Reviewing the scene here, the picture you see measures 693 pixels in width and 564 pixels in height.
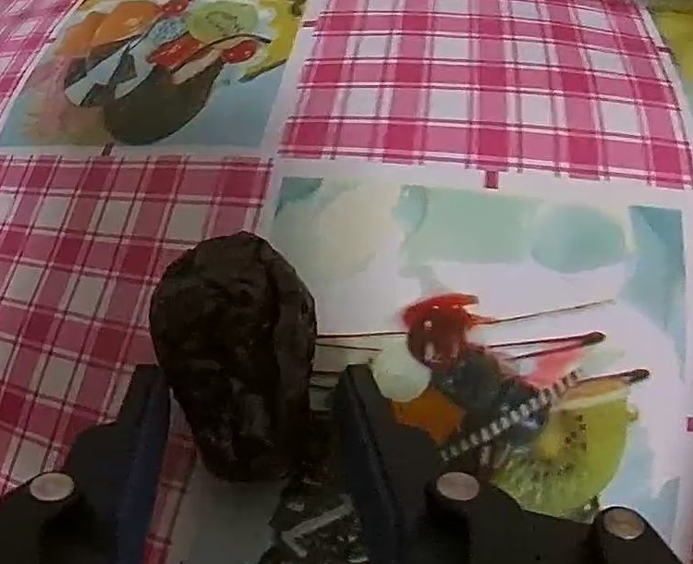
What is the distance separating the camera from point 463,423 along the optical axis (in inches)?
4.91

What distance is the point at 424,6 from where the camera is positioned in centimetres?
18.2

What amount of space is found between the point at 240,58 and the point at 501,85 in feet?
0.289

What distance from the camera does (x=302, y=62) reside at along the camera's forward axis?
6.92 inches

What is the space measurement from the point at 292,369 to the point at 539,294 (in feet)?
0.204

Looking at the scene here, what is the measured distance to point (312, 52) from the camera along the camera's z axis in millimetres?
177

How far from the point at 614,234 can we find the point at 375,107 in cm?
7.8

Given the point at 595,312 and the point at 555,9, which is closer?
the point at 595,312

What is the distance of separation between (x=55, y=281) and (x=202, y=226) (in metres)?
0.049

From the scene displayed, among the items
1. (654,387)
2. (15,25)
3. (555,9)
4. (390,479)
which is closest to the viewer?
(390,479)

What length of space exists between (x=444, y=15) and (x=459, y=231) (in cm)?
8.6

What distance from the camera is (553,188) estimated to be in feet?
0.469

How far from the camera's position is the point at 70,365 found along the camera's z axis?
0.466ft

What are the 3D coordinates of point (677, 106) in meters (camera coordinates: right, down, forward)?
(0.104, -0.050, 0.147)

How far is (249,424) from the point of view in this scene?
11.5 centimetres

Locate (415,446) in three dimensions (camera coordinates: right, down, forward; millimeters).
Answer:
(12, 28, 95)

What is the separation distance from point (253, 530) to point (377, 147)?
10.5 cm

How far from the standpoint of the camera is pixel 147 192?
0.162 meters

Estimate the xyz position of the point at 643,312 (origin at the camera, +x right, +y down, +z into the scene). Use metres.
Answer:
(0.074, 0.009, 0.127)

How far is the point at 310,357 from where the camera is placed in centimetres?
12.6

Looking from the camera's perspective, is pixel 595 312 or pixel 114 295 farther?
pixel 114 295

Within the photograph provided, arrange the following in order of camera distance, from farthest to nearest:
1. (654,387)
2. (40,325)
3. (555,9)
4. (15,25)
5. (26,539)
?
(15,25)
(555,9)
(40,325)
(654,387)
(26,539)

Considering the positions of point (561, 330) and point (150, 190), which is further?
point (150, 190)
